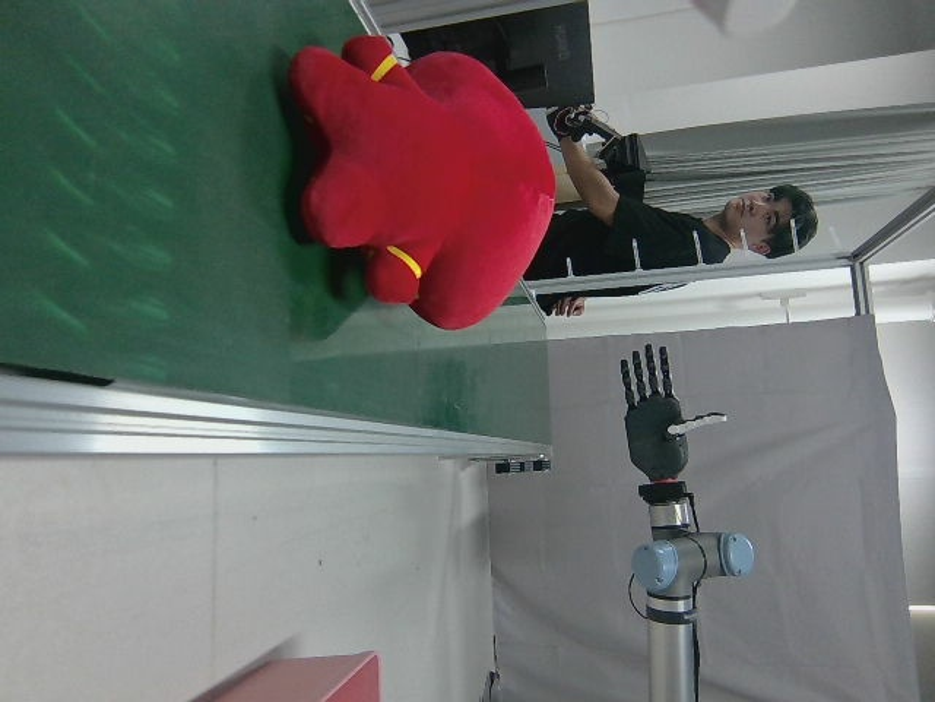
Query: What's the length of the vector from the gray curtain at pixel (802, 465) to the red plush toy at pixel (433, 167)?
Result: about 1.49 metres
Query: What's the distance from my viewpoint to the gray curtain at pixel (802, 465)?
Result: about 1.55 metres
